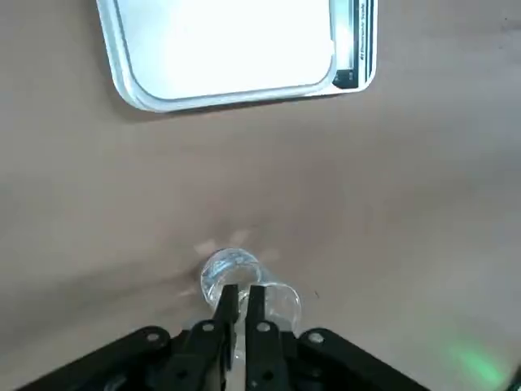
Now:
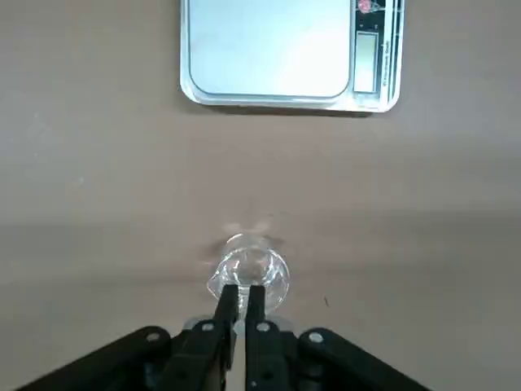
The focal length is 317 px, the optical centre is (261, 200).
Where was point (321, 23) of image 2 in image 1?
out of view
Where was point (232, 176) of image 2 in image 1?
[202, 192]
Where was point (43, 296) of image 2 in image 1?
out of view
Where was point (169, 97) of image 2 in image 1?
[95, 103]
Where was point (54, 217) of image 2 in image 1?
out of view
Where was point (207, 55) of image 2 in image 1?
[152, 44]
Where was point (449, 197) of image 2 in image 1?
[415, 166]
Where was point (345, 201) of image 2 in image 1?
[326, 192]
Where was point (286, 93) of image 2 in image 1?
[264, 86]
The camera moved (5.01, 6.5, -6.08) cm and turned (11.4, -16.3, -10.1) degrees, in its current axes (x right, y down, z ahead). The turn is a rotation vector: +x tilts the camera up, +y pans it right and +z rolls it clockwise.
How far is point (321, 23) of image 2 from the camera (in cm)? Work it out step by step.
In image 1: out of view, so can't triangulate
Depth ≈ 27.0 cm
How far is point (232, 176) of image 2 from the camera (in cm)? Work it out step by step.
In image 1: (202, 192)
Lens distortion: small
With the camera's turn undone = (202, 192) rotated by (-11.4, 16.3, 10.1) degrees = (289, 253)
Shift in y = 253 - 176 = 77 px
Pixels from centre = 253 - 200 = 53 px
Depth = (focal length · move down - pixels from centre · move ahead) / shift = (317 · 6.5 - 53 · (-6.08)) / 77 = (2060.5 - (-322.24)) / 77 = 2382.74 / 77 = 30.9 cm
